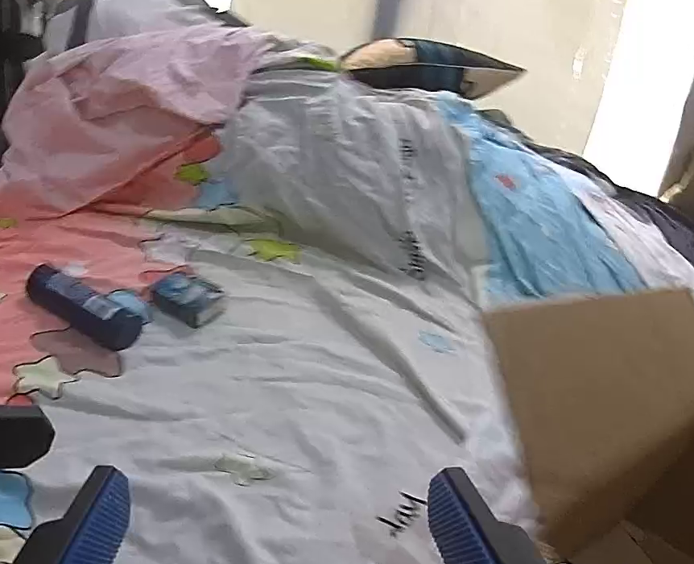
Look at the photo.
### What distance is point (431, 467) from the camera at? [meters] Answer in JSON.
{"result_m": 0.363}

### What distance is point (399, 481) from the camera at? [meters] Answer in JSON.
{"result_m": 0.345}

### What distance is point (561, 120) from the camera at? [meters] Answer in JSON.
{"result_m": 1.388}

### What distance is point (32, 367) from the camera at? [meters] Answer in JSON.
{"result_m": 0.345}

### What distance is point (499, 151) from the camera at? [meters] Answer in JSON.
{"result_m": 0.745}

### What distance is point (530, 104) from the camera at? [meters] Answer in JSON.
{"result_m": 1.372}

